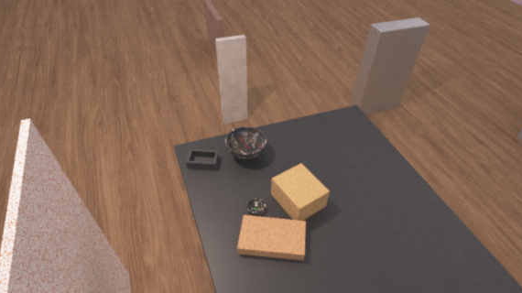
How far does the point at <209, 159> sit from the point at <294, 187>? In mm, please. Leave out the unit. 316
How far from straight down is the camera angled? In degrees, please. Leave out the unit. 46
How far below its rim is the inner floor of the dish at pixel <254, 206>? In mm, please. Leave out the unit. 9
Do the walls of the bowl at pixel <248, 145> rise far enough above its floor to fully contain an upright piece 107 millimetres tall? no
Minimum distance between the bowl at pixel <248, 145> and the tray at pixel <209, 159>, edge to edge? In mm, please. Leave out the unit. 33
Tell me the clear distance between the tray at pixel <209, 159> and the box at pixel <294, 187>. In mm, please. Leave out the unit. 195
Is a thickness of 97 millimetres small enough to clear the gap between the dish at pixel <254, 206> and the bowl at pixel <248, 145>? yes
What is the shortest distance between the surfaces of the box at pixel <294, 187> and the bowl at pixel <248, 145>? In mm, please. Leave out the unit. 120
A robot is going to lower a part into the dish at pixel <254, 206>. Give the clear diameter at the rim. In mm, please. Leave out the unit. 48
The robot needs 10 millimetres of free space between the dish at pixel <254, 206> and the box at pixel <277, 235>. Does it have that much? yes
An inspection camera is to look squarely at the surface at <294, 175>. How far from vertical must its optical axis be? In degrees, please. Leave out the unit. 0
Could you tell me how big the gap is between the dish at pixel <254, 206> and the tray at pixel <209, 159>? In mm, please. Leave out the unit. 166
